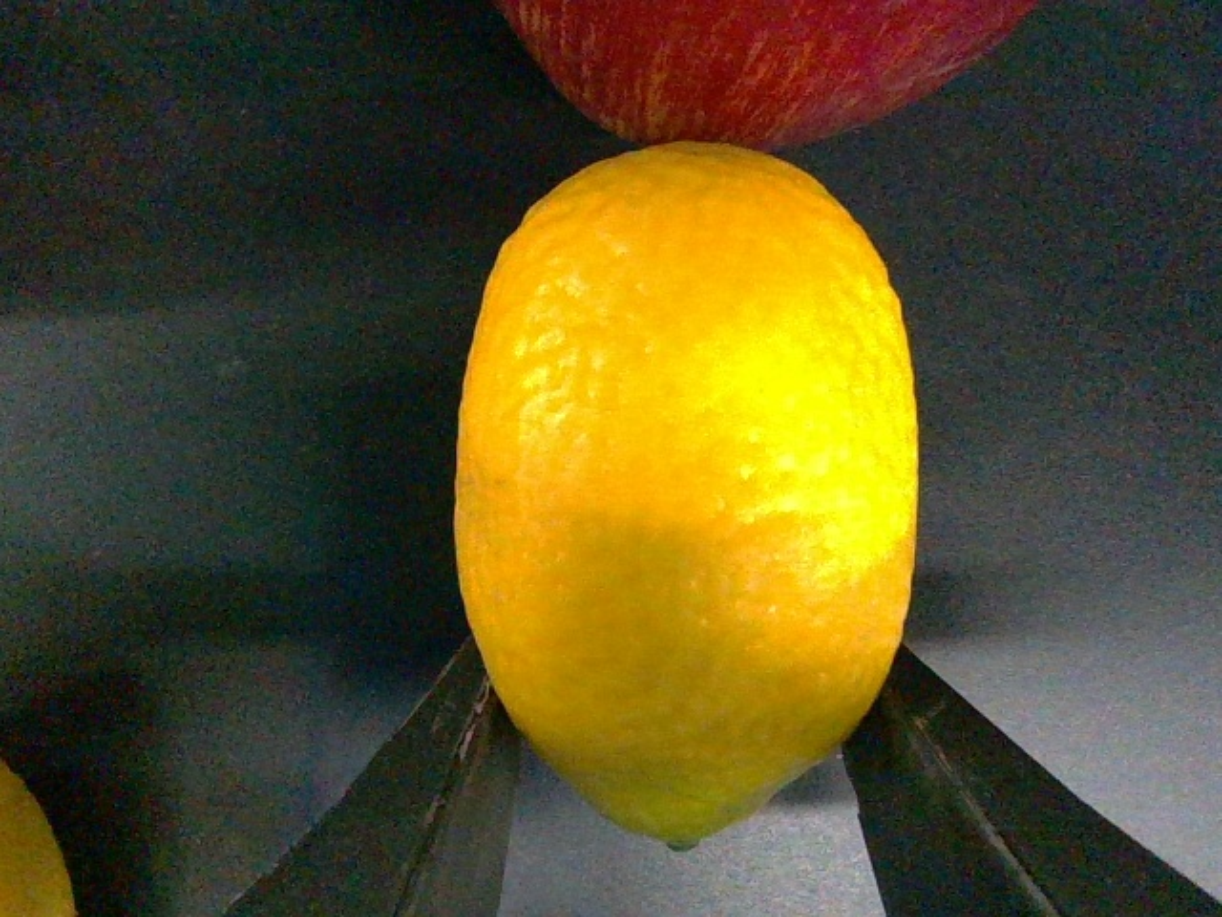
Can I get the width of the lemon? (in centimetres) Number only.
4.7
